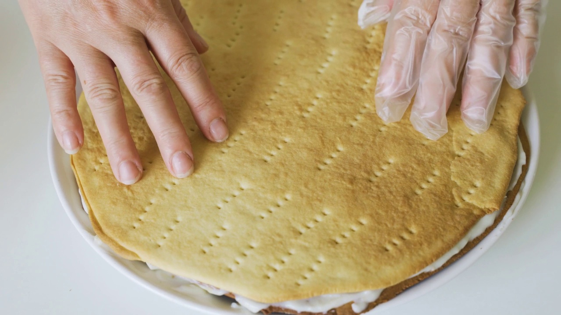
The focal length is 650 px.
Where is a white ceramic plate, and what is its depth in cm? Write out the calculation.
Position in the image: (218, 302)
Endpoints: (84, 238), (515, 215)
Apparent span = sqrt((515 - 84)**2 + (238 - 215)**2) = 432 px
Physical span ~ 24.5 cm
Distance from the camera = focal length * physical span / apparent span = 650 * 24.5 / 432 = 36.9 cm
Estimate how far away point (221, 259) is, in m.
0.359
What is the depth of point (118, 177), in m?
0.387
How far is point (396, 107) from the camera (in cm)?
41.5
